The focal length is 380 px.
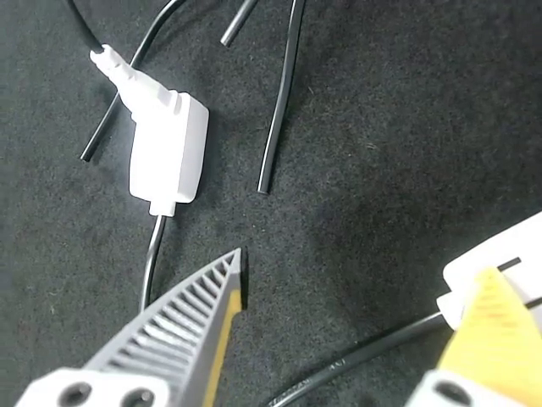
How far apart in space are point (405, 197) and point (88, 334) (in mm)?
207

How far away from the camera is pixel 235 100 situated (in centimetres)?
19.8

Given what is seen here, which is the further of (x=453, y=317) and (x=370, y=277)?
(x=370, y=277)

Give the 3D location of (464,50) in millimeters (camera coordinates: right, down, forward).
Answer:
(81, -59, 155)

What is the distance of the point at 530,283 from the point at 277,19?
15.4cm

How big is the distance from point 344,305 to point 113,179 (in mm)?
163

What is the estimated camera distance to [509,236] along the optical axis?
0.131m

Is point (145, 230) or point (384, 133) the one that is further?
point (145, 230)

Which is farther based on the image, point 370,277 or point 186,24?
point 186,24

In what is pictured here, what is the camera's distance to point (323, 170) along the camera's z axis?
0.174 meters

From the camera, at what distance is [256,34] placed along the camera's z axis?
194mm

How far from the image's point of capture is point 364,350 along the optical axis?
0.521ft

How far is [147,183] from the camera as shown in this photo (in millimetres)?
205

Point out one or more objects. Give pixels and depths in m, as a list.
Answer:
- corded white block (166, 149): 0.202 m

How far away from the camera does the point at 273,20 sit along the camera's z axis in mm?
190

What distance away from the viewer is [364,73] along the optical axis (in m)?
0.171

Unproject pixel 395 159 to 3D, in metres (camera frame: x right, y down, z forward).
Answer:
(0.056, -0.016, 0.163)

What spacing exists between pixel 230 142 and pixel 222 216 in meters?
0.039
